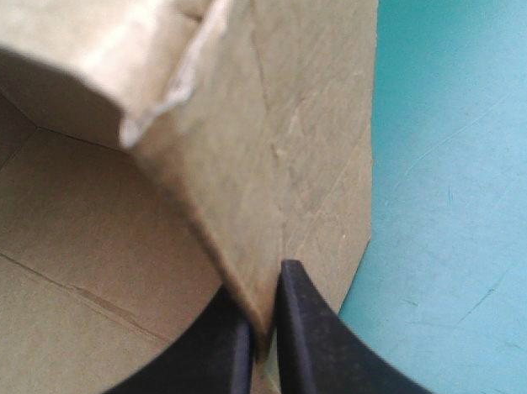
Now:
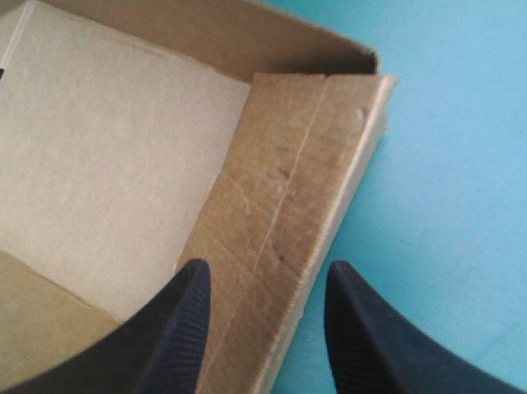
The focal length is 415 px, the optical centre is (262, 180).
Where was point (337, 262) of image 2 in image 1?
on the gripper
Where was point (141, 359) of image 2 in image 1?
on the gripper
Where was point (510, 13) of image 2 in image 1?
out of view
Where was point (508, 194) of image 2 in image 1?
out of view
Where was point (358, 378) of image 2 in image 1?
on the gripper
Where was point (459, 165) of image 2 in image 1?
out of view
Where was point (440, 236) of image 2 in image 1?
out of view
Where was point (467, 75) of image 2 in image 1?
out of view
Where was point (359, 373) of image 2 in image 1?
on the gripper
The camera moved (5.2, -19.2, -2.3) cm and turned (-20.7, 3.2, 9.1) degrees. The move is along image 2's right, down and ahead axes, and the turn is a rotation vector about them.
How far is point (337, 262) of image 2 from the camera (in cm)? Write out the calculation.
Same point in image 1: it moves with the camera, so can't triangulate
Estimated depth ≈ 11.7 cm
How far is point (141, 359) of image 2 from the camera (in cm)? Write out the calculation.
Same point in image 1: it moves with the camera, so can't triangulate
Estimated depth ≈ 7.0 cm
